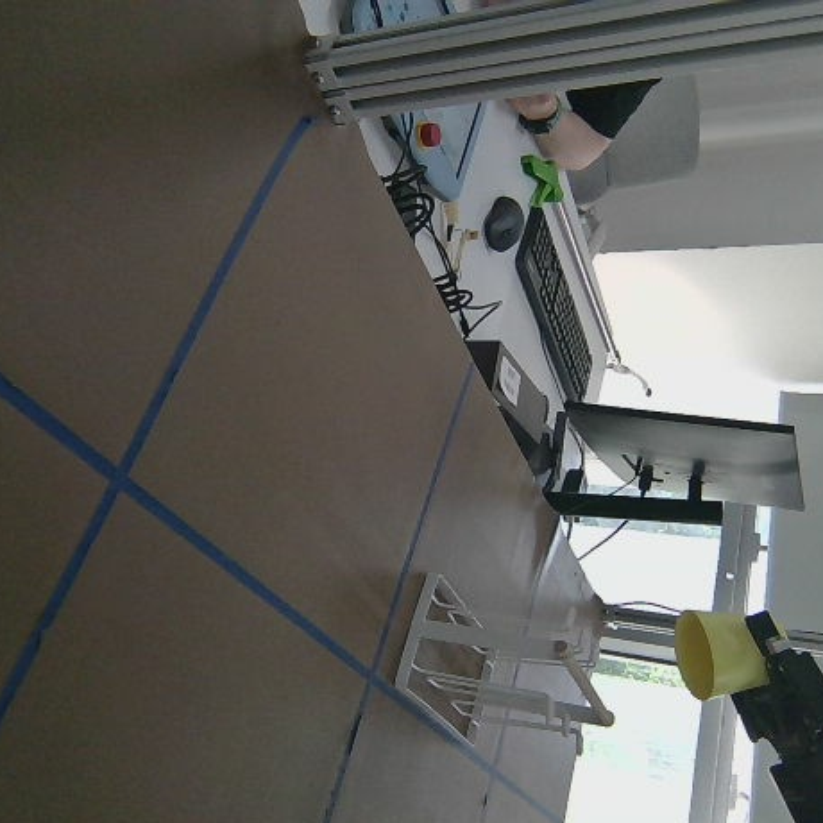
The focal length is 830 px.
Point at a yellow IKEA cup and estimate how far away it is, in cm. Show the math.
Location: (712, 657)
Edges: (708, 612), (729, 694)
Apparent size = sqrt((729 - 708)^2 + (694 - 612)^2) = 85 px
Physical size: about 7.6 cm
Distance = focal length * physical size / apparent size = 830 * 7.6 / 85 = 74.2 cm
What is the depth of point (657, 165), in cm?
225.5
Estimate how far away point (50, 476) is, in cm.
48.6
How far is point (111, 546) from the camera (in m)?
0.528
